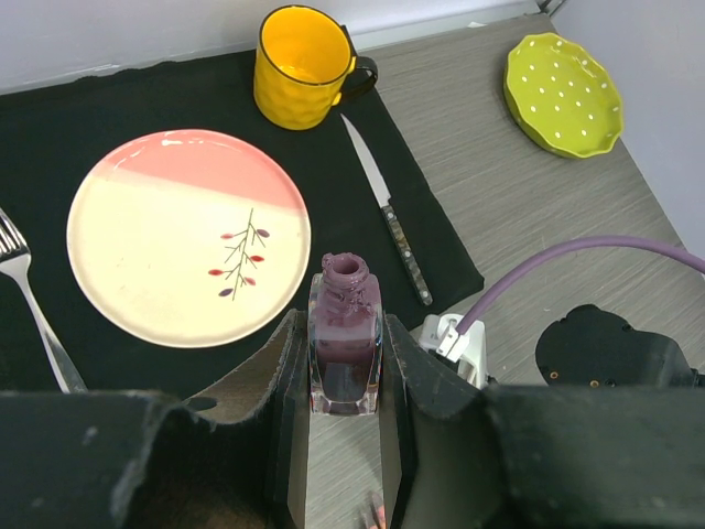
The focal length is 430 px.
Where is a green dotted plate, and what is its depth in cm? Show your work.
Location: (564, 101)
Endpoints: (513, 49), (611, 147)
Apparent size = √((611 − 513)² + (147 − 49)²) = 139 px
Real size ≈ 19.2 cm
Distance from the camera = focal length × real size ÷ apparent size = 430 × 19.2 ÷ 139 = 59.4 cm
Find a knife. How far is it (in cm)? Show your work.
Location: (376, 179)
Endpoints: (352, 123), (428, 304)
Apparent size = √((428 − 352)² + (304 − 123)²) = 196 px
Real size ≈ 21.9 cm
Distance from the camera = focal length × real size ÷ apparent size = 430 × 21.9 ÷ 196 = 48.0 cm
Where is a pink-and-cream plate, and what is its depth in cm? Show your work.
Location: (190, 228)
Endpoints: (67, 238), (310, 238)
Apparent size = 310 − 67 = 243 px
Real size ≈ 20.9 cm
Distance from the camera = focal length × real size ÷ apparent size = 430 × 20.9 ÷ 243 = 37.0 cm
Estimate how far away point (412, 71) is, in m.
0.547
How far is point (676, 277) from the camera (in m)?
0.596
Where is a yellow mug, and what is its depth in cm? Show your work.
Location: (306, 57)
Endpoints: (259, 108), (343, 30)
Apparent size = √((343 − 259)² + (108 − 30)²) = 115 px
Real size ≈ 11.2 cm
Distance from the camera = focal length × real size ÷ apparent size = 430 × 11.2 ÷ 115 = 41.9 cm
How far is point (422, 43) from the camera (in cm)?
56.5
